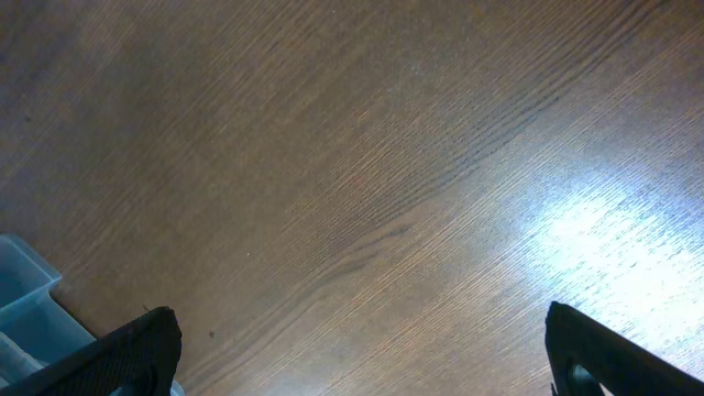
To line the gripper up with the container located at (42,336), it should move 11.5 inches left and 7.4 inches down.
